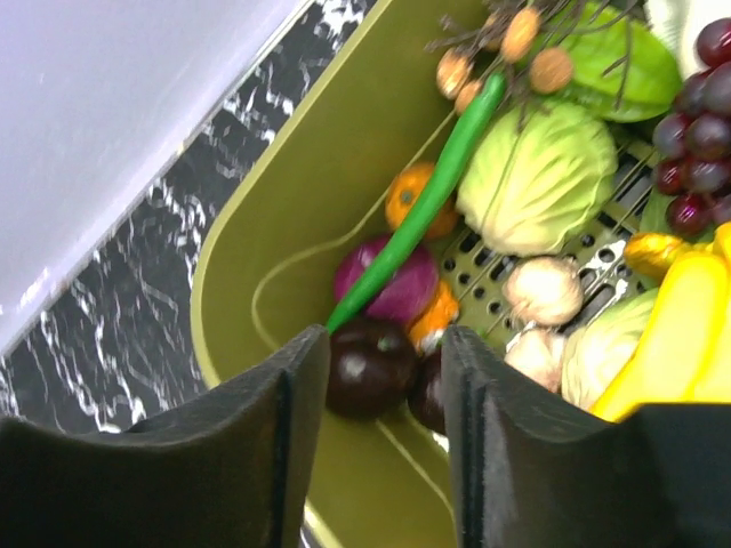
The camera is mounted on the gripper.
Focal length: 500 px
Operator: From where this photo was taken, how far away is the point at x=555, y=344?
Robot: approximately 0.300 metres
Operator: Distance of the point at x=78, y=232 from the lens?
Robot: approximately 0.573 metres
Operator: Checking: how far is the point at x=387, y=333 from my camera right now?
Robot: approximately 0.301 metres
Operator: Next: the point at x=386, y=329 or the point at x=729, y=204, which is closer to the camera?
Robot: the point at x=729, y=204
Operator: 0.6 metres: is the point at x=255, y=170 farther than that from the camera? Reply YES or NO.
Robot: NO
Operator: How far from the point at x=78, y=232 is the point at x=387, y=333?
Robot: approximately 0.434 metres
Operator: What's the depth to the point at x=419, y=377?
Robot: approximately 0.304 metres
